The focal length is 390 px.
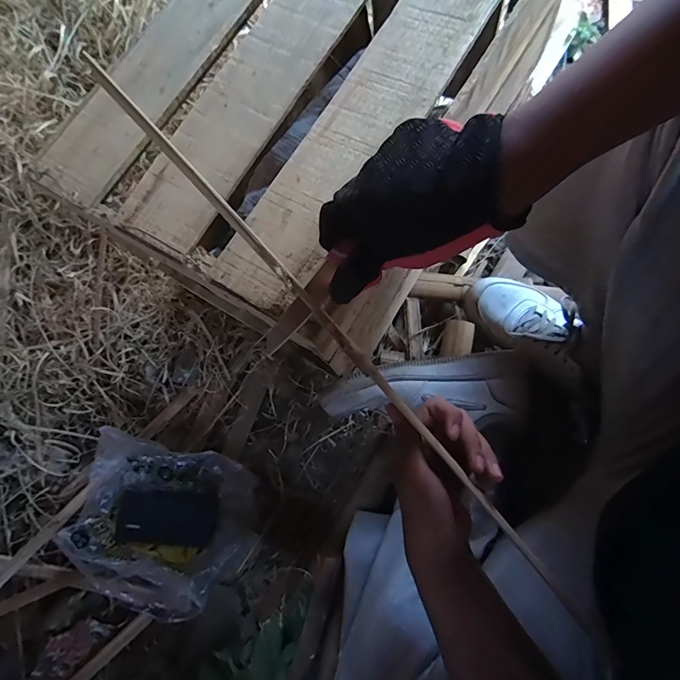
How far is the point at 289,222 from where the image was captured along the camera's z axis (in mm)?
358

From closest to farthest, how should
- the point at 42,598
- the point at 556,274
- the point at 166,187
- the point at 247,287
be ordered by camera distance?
the point at 247,287
the point at 166,187
the point at 556,274
the point at 42,598

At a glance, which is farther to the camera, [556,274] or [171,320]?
[171,320]

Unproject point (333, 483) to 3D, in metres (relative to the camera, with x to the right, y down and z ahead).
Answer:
(-0.011, 0.240, 0.660)

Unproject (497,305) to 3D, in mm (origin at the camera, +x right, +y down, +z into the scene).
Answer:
(242, -53, 607)

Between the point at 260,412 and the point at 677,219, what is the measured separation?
60.0cm

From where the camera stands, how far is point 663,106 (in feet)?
0.730

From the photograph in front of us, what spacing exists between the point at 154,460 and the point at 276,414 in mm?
214

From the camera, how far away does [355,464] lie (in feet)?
2.175

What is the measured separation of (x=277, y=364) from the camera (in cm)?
66.9

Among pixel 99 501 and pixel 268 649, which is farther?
pixel 99 501

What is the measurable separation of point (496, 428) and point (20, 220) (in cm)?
85.2

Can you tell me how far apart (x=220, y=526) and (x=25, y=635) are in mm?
359

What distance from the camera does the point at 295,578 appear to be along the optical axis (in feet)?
1.884

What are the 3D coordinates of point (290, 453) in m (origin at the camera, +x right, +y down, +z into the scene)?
(-0.088, 0.202, 0.705)

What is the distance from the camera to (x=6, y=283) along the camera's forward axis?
710mm

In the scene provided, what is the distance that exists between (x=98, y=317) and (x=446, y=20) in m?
0.692

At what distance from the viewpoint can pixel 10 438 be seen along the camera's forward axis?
2.306ft

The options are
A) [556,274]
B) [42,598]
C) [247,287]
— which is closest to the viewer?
[247,287]

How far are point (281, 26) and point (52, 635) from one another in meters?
0.915

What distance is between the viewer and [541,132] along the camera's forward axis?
22.6cm

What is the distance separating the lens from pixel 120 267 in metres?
0.718

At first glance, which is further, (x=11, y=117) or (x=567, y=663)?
(x=11, y=117)
